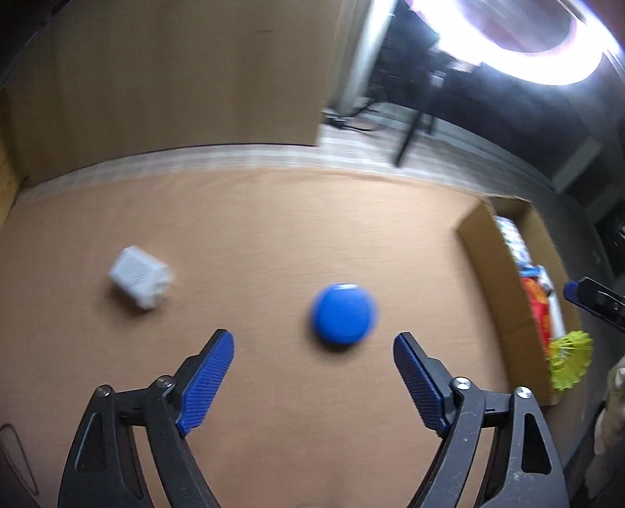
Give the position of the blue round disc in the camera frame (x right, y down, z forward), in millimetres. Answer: (22, 35, 173)
